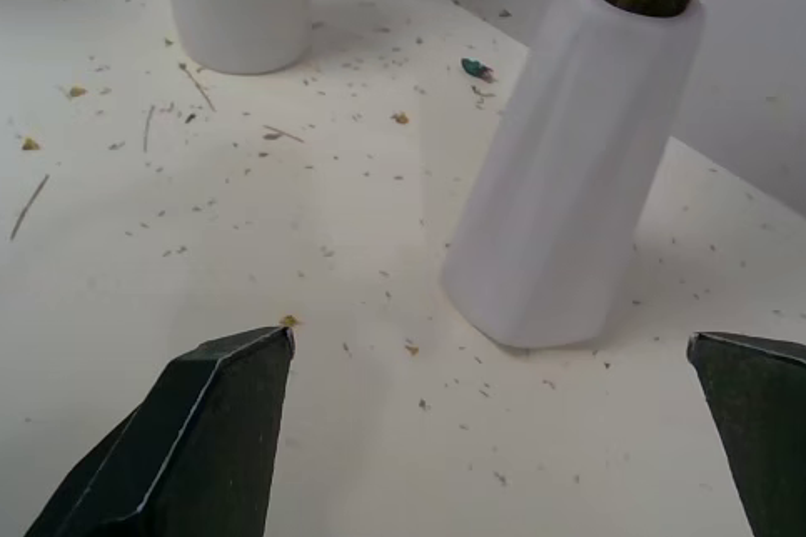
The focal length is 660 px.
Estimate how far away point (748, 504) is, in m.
0.089
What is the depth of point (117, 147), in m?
0.319
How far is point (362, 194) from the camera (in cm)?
32.5
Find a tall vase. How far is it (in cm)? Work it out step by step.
Position in the image: (539, 250)
Edge pixels: (494, 137), (647, 189)
Size in the image = sqrt((647 - 494)**2 + (189 - 137)**2) = 162 px
True size ~ 5.5 cm
Distance from the camera = focal length * true size / size in the image = 660 * 5.5 / 162 = 22.4 cm
